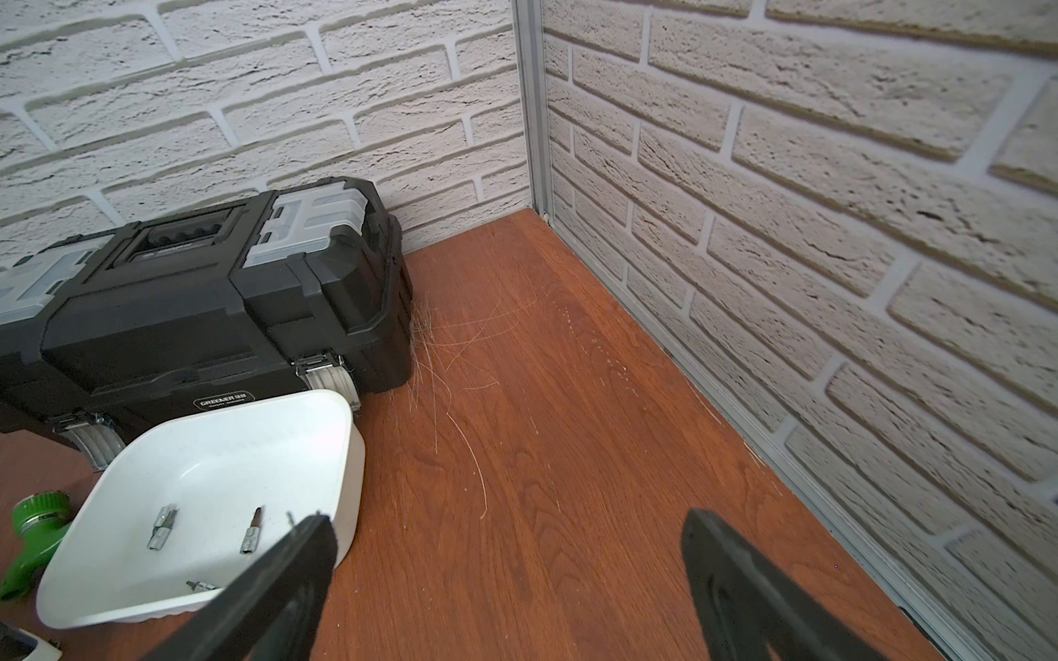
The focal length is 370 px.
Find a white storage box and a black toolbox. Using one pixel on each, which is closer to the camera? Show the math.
White storage box: at (273, 455), depth ≈ 40.2 cm
Black toolbox: at (229, 304), depth ≈ 32.6 cm
Compare the depths: 32.6 < 40.2
Closer to the camera: black toolbox
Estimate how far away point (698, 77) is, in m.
0.309
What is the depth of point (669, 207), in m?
0.401
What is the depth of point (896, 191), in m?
0.216
